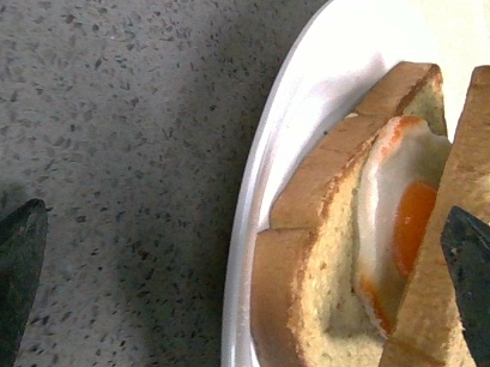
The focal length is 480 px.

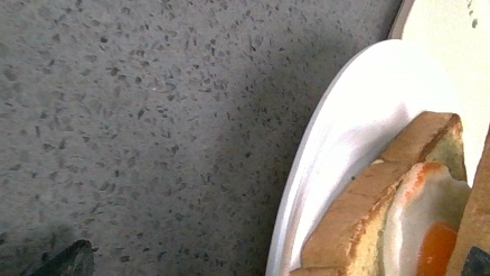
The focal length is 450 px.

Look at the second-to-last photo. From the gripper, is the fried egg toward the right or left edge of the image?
right
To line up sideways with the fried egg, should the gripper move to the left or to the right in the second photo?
right
